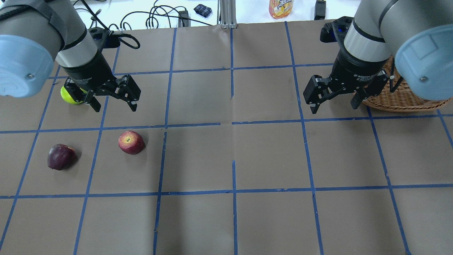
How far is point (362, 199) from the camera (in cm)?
75.4
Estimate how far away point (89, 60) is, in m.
0.45
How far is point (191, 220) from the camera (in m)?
0.76
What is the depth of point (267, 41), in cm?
103.3
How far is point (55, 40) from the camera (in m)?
0.35
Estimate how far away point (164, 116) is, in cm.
91.0
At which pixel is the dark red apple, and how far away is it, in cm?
(60, 157), 79.8 cm
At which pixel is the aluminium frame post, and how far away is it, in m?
(227, 7), 0.975 m
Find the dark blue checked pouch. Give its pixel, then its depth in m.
(204, 11), 1.208 m
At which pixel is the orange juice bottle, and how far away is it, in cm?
(277, 8), 114.3 cm
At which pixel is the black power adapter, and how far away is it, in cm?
(319, 8), 115.8 cm
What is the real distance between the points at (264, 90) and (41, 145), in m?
0.84
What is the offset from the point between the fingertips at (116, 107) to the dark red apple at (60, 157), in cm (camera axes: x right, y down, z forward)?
-26.4, 14.4, 18.4
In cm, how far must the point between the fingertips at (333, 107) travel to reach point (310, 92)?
10.6
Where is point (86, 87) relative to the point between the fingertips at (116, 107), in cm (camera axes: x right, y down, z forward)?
-0.6, -3.1, -12.1
